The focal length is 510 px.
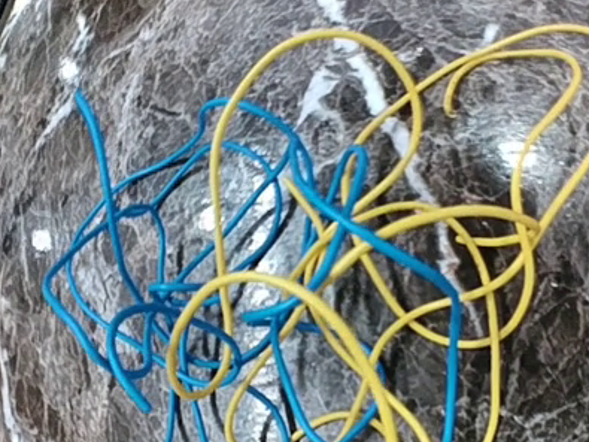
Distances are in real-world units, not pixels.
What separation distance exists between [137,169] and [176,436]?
9.1 centimetres

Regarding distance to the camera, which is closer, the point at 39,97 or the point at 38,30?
the point at 39,97

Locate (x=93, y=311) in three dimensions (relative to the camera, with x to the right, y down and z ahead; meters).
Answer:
(-0.068, 0.029, 0.161)

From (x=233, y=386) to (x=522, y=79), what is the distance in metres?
0.117

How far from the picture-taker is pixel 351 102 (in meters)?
0.149

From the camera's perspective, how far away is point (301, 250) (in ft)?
0.455

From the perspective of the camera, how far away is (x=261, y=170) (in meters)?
0.153

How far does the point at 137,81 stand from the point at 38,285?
3.44 inches

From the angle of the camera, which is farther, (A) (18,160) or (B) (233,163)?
(A) (18,160)

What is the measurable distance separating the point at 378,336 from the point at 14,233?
160mm

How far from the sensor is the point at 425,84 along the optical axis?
5.50 inches

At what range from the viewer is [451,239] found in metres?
0.124

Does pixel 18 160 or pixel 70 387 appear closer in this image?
pixel 70 387

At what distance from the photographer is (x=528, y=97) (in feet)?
0.417

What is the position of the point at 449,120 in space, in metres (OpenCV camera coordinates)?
(0.042, -0.028, 0.134)

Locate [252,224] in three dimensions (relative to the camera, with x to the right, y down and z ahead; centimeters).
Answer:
(-1.2, 0.1, 14.8)

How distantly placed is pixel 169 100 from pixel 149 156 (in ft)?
0.072

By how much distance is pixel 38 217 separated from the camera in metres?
0.192

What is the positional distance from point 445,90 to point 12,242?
17.7cm

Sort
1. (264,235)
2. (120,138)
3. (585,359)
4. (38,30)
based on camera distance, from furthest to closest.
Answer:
(38,30), (120,138), (264,235), (585,359)

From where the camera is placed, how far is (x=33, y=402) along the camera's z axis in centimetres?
16.4

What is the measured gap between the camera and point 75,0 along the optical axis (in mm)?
239

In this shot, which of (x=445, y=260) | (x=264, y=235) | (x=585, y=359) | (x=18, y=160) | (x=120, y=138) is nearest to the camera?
(x=585, y=359)
